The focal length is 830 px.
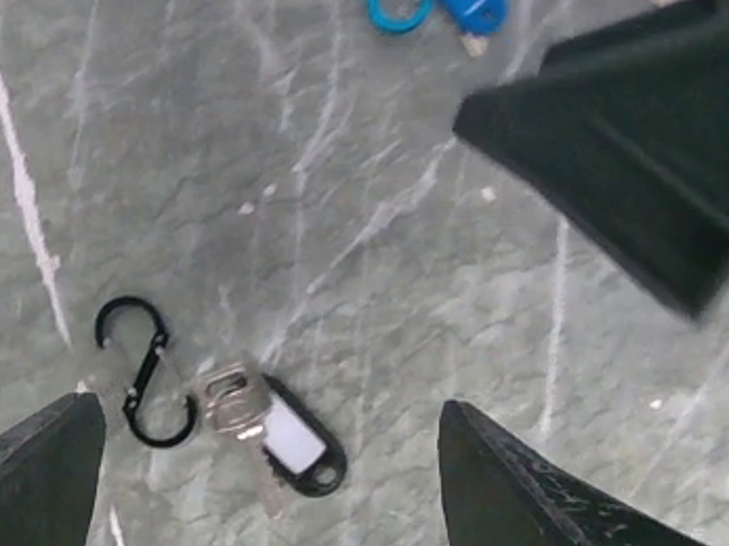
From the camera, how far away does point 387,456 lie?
0.290 meters

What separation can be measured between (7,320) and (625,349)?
229 millimetres

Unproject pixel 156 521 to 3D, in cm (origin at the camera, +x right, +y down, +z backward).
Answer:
(-6.8, 8.1, -26.0)

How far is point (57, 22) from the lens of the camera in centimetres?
26.8

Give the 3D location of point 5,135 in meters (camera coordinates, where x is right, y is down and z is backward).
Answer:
(-0.115, -0.044, -0.258)

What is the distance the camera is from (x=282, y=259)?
0.937 feet

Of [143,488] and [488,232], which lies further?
[488,232]

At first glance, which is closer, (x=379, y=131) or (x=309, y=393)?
(x=309, y=393)

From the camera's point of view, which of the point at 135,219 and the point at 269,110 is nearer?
the point at 135,219

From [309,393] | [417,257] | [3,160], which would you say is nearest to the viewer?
[3,160]

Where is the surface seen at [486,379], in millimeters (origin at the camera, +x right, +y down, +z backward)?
(45, 40, -308)

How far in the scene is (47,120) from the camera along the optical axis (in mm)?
263

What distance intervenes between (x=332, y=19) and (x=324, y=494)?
6.66 inches

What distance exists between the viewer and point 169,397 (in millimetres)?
266

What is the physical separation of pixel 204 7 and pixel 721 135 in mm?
178

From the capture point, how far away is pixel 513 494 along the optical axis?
105 mm

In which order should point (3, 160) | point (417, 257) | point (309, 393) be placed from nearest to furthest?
point (3, 160) < point (309, 393) < point (417, 257)

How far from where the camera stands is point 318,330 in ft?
0.942

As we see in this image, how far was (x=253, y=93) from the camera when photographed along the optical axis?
289 millimetres

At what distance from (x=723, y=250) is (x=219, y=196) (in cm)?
15.9

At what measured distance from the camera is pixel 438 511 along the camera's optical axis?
0.966ft

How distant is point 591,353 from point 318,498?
12.2cm

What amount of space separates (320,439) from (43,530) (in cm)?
15.8
